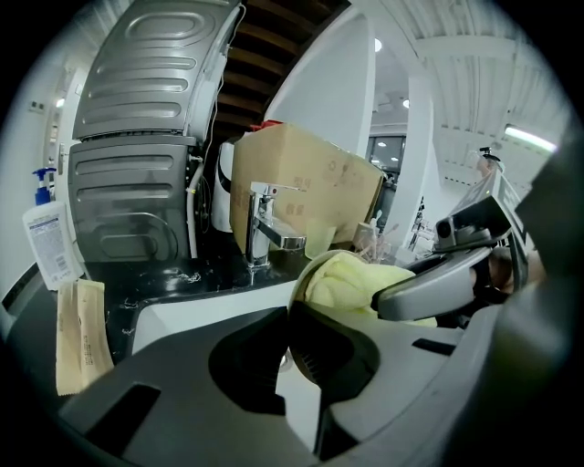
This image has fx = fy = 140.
How far from the camera would you say the point at 172,264 is? Answer: 21.8 centimetres
Give the 3D distance separating the point at 227,222 and the point at 413,186. Answer: 179.3 centimetres
If you measured straight from the point at 364,191 to the point at 172,264 with a ruler, what would you get? Answer: 65.7 centimetres
Depth estimate for the point at 364,191, please. Answer: 51.7 centimetres
How far apart, point to point, are the point at 273,107 and the point at 202,198? Answer: 162.4 centimetres
